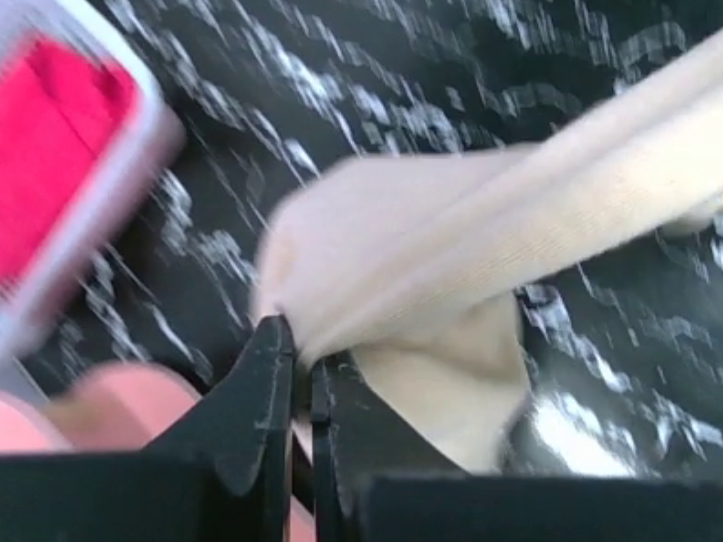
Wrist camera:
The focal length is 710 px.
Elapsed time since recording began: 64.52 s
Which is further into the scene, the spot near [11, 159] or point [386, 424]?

The spot near [11, 159]

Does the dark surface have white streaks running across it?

Yes, it does.

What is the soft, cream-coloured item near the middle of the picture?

It is a piece of cream-coloured fabric.

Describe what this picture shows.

A dark gripper holds a cream-coloured cloth over a black, white-streaked surface, with a pale container holding something bright pinkish-red in one corner and pink rounded shapes below it.

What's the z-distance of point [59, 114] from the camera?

~25.2 inches

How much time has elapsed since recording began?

64.52 s

